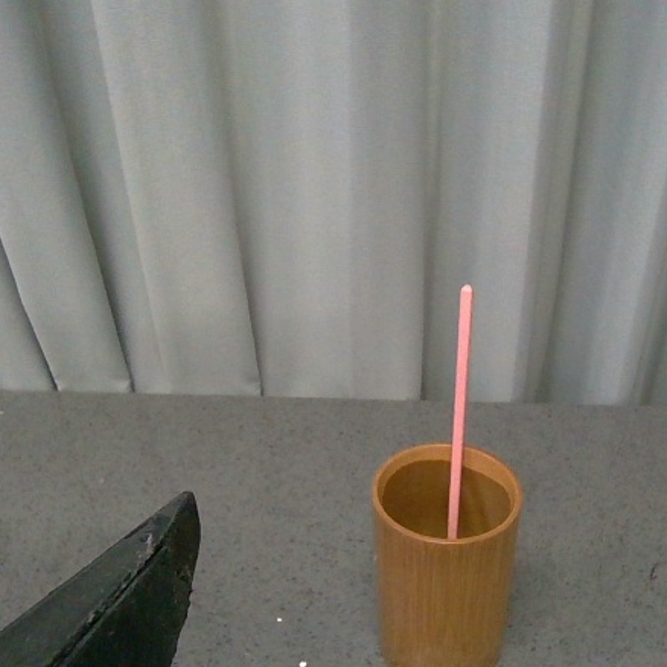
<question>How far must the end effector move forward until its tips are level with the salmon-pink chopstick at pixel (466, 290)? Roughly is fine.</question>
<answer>Around 26 centimetres forward.</answer>
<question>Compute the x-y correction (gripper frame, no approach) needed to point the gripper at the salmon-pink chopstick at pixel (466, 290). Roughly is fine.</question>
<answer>Shift 4 centimetres right and 7 centimetres down.</answer>
